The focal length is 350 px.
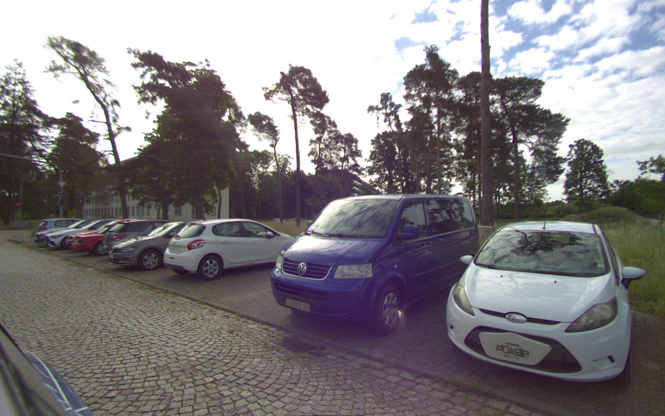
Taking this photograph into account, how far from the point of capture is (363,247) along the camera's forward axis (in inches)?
179

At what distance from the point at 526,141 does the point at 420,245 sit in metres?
47.3

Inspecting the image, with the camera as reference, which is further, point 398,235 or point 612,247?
point 398,235

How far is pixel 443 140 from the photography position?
132ft

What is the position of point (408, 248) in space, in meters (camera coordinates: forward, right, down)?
(5.03, 1.18, 0.59)

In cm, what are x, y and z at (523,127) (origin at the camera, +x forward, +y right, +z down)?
(4495, 2557, -1002)

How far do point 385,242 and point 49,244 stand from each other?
61.4 feet

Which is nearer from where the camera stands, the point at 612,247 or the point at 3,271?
the point at 612,247

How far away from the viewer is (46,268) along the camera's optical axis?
36.7 feet

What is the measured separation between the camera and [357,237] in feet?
16.0

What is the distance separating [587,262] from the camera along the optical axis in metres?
4.60

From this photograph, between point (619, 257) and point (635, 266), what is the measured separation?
0.15 m

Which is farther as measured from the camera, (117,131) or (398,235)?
(117,131)

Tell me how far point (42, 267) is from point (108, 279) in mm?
4194

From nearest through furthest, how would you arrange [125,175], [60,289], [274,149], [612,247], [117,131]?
[612,247] < [60,289] < [125,175] < [117,131] < [274,149]

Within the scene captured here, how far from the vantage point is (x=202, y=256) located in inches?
330

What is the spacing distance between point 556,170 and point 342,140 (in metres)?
35.5

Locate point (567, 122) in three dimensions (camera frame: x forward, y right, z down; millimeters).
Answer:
(38864, 27019, -9254)

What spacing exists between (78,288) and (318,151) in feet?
200

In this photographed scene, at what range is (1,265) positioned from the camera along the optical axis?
11.7 meters

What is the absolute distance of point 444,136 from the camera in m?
45.7

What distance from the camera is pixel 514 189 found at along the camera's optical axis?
49778mm

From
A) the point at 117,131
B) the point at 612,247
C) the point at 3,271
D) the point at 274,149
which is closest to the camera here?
the point at 612,247
